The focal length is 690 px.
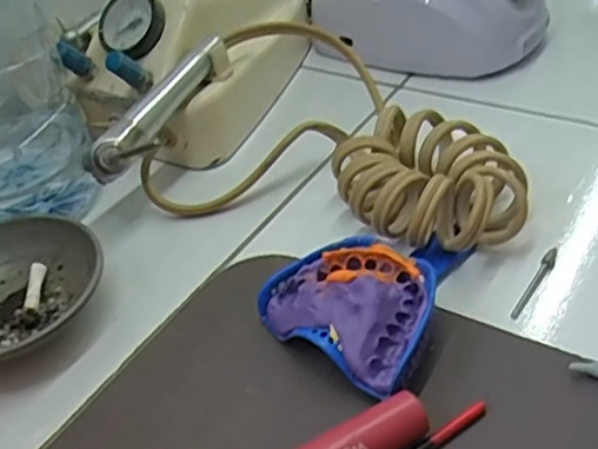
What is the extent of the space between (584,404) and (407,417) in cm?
6.6

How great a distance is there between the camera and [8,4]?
0.526m

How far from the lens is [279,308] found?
29.5 cm

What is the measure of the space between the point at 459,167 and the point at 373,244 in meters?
0.062

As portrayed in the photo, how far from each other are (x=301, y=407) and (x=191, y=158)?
0.595 ft

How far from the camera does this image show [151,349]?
301 mm

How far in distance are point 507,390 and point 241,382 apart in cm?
10.4

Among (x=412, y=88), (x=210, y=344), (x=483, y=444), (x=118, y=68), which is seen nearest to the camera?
(x=483, y=444)

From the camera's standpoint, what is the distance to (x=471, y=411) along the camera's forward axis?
0.250 m

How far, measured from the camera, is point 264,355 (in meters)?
0.289

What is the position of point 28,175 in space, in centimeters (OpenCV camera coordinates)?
(-14.9, -2.7, 38.5)

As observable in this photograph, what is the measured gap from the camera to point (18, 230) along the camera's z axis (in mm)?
346

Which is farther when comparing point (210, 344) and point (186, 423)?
point (210, 344)

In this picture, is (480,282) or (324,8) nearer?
(480,282)

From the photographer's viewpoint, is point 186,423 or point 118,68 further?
point 118,68

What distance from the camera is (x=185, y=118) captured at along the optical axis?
0.384 metres

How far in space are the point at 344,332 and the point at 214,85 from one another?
17.6 centimetres

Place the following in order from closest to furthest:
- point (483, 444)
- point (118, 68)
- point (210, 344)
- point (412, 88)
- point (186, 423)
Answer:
1. point (483, 444)
2. point (186, 423)
3. point (210, 344)
4. point (118, 68)
5. point (412, 88)

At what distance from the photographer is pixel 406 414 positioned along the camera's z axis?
241 millimetres

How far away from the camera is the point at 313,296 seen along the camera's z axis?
0.923ft

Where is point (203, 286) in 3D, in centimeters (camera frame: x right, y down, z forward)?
(-4.5, 3.0, 32.8)

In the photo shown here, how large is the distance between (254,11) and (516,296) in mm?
243

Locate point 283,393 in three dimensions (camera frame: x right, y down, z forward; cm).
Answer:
(-0.6, 6.7, 27.4)
